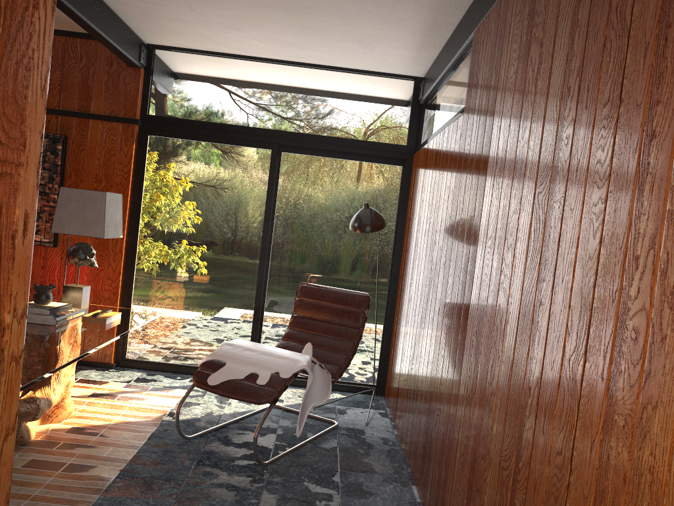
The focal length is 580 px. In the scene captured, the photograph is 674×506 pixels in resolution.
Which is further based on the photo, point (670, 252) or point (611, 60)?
point (611, 60)

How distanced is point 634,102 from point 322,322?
10.2 ft

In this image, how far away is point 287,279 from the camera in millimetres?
4748

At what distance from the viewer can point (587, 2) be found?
1.57 metres

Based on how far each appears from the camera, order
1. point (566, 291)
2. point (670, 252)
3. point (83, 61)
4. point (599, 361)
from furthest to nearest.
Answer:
point (83, 61) > point (566, 291) > point (599, 361) > point (670, 252)

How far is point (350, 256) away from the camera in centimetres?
475

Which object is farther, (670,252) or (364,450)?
(364,450)

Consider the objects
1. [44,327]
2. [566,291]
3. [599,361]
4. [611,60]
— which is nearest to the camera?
[599,361]

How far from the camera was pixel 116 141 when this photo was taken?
455 cm

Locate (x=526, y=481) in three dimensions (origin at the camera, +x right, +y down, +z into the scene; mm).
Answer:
(521, 630, 1607)

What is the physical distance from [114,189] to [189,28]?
138 centimetres

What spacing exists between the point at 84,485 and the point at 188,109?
9.66 feet

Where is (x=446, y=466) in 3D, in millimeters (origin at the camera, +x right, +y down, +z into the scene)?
(468, 913, 2494)

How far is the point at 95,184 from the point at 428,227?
266 cm

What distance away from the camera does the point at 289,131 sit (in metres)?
4.64

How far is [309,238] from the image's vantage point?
4.74 m

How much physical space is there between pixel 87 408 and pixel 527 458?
9.73ft

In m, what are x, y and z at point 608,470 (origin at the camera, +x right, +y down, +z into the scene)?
(0.55, 0.44, 1.19)

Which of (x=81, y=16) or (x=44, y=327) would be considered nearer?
(x=44, y=327)

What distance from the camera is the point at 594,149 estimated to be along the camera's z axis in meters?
1.42

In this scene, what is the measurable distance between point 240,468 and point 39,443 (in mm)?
1073

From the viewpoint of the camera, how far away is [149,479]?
2829 mm

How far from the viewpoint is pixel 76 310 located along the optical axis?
3327 mm
